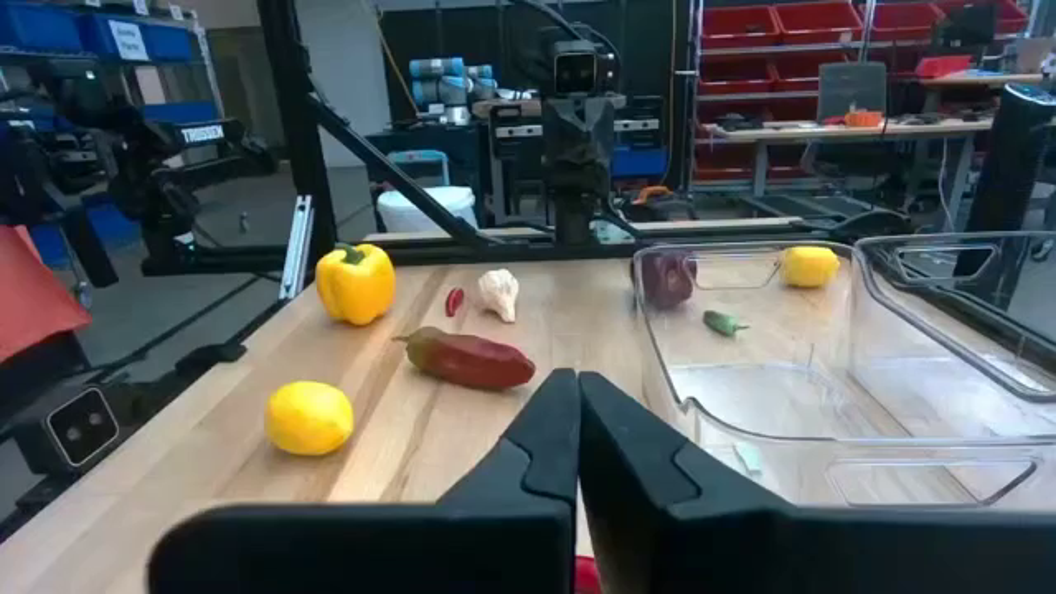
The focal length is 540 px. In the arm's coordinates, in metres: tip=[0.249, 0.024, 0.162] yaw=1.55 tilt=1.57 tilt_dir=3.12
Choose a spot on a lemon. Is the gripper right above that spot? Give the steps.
Lemon: pixel (309, 410)
Going straight down, the gripper lands: below the picture
Offset right in the picture ≈ -0.172 m
Offset up in the picture ≈ 0.215 m
Picture right, in the arm's axes = (cos(yaw), sin(yaw)) = (cos(1.55), sin(1.55)) = (0.021, 1.000)
Picture up, in the arm's axes = (-sin(yaw), cos(yaw)) = (-1.000, 0.021)
Move = offset right × picture right + offset up × picture up = -0.172 × (0.021, 1.000) + 0.215 × (-1.000, 0.021) = (-0.219, -0.167) m
New position = tip + move = (0.249, 0.024) + (-0.219, -0.167) = (0.030, -0.143) m
Length of the move = √((-0.219)² + (-0.167)²) = 0.275 m
Lined up (within 0.02 m)? 0.275 ≥ 0.02, so no
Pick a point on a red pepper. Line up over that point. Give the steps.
Red pepper: pixel (471, 362)
Going straight down, the gripper lands: below the picture
Offset right in the picture ≈ -0.073 m
Offset up in the picture ≈ 0.305 m
Picture right, in the arm's axes = (cos(yaw), sin(yaw)) = (cos(1.55), sin(1.55)) = (0.021, 1.000)
Picture up, in the arm's axes = (-sin(yaw), cos(yaw)) = (-1.000, 0.021)
Move = offset right × picture right + offset up × picture up = -0.073 × (0.021, 1.000) + 0.305 × (-1.000, 0.021) = (-0.307, -0.067) m
New position = tip + move = (0.249, 0.024) + (-0.307, -0.067) = (-0.058, -0.043) m
Length of the move = √((-0.307)² + (-0.067)²) = 0.314 m
Lined up before the move (within 0.02 m)? 0.314 ≥ 0.02, so no
